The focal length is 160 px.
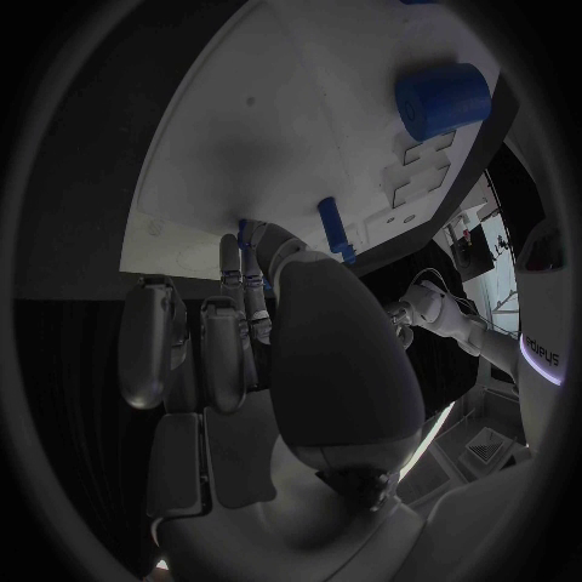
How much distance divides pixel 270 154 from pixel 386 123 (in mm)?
86

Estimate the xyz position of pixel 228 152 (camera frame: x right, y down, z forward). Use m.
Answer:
(-0.029, -0.055, 0.067)

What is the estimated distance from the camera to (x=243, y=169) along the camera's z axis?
80 millimetres

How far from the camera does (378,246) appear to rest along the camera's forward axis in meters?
0.350

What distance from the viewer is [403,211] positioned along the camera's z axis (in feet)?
0.628

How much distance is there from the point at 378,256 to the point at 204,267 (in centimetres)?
46.6

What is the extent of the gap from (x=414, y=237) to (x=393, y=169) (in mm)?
361

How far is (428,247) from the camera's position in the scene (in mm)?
1049

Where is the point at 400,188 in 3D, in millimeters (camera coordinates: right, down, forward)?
(106, -76, 120)

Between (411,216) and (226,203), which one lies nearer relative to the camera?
(226,203)

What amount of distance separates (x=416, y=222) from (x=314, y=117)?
322 millimetres

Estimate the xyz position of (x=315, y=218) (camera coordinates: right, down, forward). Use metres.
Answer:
(0.028, -0.055, 0.151)

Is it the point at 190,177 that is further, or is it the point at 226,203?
the point at 226,203

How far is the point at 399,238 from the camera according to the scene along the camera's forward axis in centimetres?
33.6

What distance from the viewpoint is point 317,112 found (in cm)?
6.1

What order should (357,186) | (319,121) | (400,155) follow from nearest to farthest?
(319,121) < (400,155) < (357,186)

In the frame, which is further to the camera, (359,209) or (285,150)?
(359,209)

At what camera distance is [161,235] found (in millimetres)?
115

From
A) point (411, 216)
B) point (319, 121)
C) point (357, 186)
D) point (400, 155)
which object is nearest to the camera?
point (319, 121)

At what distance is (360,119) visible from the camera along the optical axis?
77mm

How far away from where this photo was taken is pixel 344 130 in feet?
0.276

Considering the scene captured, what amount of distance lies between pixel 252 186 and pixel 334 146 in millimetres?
54

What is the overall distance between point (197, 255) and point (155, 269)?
5.4 cm
